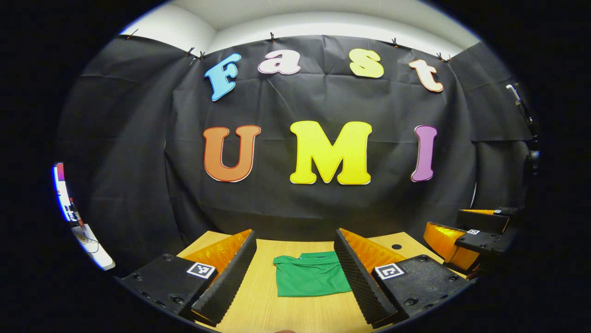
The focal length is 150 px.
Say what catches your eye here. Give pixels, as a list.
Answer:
- folded shirt [310, 280]

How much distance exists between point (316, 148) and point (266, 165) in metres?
0.207

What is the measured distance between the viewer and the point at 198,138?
0.575 meters

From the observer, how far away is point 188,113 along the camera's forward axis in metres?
0.565

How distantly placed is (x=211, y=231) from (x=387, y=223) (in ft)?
2.844

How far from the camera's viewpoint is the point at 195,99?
1.835 feet

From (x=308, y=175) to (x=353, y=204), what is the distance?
240 millimetres

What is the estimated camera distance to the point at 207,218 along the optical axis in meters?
0.590

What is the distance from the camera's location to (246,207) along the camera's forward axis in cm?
57.5

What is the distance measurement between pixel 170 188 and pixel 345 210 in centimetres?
87.3

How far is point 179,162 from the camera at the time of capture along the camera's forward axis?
577mm

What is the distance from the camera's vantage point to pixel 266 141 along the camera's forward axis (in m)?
0.559

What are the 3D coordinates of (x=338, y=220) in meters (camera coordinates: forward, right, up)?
(0.574, 0.187, -0.248)

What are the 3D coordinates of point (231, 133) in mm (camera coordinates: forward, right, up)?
(568, -264, 167)

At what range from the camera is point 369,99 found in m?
0.530
